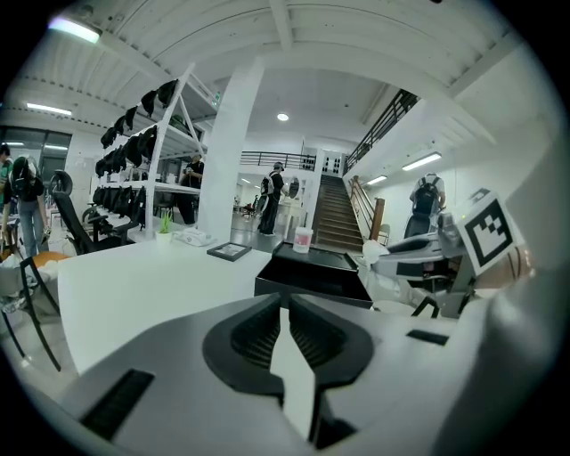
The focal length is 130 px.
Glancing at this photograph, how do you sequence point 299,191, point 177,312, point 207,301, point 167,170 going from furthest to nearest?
point 167,170 → point 299,191 → point 207,301 → point 177,312

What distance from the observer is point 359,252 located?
2.99m

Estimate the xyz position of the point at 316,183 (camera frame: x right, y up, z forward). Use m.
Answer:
(0.779, 1.101, 3.115)

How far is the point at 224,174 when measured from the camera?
3.529 ft

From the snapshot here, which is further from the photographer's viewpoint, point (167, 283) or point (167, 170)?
point (167, 170)

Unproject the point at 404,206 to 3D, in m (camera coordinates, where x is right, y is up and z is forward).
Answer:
(3.637, 0.674, 3.246)

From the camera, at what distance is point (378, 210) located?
8.601ft

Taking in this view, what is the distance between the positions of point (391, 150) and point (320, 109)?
13.301ft

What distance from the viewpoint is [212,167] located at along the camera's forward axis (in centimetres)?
101.9

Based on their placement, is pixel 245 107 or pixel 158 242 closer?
pixel 158 242

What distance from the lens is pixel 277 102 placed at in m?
4.56

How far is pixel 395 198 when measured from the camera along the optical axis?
363.2cm

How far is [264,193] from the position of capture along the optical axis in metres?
2.79

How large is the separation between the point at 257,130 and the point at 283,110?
1.52m

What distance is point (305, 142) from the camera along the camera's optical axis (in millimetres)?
5691

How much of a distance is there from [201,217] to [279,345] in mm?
1200

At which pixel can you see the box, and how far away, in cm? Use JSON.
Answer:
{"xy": [311, 276], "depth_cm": 35.9}

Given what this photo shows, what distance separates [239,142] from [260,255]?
3.722 ft
